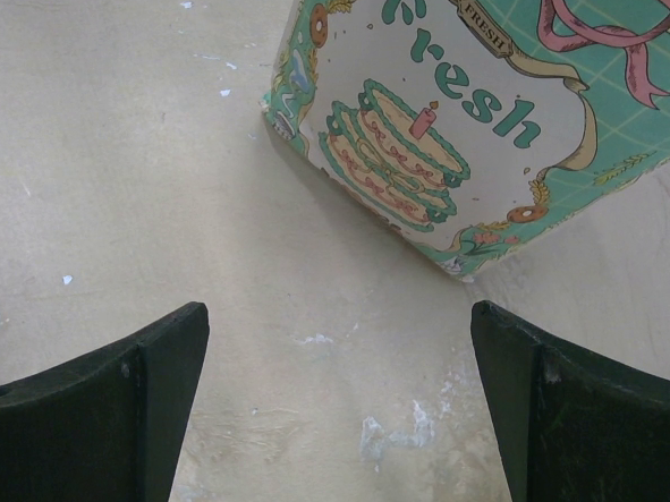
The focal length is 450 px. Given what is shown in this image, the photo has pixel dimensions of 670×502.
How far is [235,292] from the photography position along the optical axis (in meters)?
0.303

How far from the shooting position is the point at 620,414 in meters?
0.069

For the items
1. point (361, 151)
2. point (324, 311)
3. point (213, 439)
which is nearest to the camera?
point (361, 151)

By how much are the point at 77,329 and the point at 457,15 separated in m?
0.270

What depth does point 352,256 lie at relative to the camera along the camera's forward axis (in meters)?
0.328

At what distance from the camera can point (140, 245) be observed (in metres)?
0.293

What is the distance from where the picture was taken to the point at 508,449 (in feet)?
0.378

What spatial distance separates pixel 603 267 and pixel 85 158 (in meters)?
0.418

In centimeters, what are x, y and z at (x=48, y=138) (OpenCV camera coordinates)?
(-18.6, -7.3, 29.0)

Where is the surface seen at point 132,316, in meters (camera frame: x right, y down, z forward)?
(-0.130, 0.042, 0.284)

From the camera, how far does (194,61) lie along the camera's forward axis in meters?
0.323

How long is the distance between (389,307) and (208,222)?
0.143 metres

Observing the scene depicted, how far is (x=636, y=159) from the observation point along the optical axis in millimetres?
170

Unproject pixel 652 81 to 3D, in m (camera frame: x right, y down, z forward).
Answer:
(0.102, -0.055, 0.142)

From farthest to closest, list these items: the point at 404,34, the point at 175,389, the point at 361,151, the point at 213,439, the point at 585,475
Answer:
the point at 213,439 > the point at 361,151 > the point at 404,34 > the point at 175,389 > the point at 585,475

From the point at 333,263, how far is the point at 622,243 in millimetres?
272

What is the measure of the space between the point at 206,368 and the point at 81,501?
0.714 feet

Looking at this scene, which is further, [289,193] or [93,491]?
[289,193]

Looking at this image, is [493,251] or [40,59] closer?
[493,251]

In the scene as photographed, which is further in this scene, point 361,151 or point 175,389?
point 361,151

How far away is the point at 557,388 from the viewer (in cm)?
8.9

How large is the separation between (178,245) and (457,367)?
0.221 meters

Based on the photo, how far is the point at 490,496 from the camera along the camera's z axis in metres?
0.323
